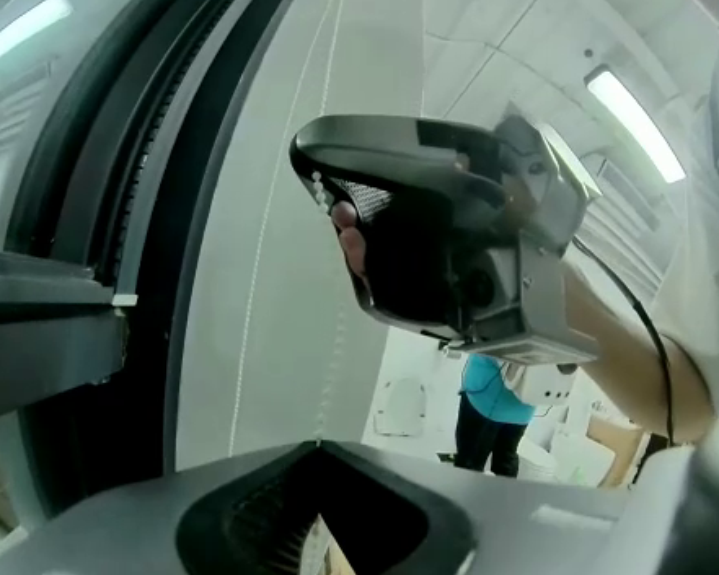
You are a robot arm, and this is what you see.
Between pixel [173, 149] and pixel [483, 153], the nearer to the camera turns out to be pixel [483, 153].
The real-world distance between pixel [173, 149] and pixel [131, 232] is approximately 110 millimetres.
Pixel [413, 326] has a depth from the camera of 157 millimetres.
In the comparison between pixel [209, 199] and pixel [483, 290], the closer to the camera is pixel [483, 290].
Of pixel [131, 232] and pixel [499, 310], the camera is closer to pixel [499, 310].
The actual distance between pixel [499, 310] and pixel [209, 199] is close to 284 millimetres.
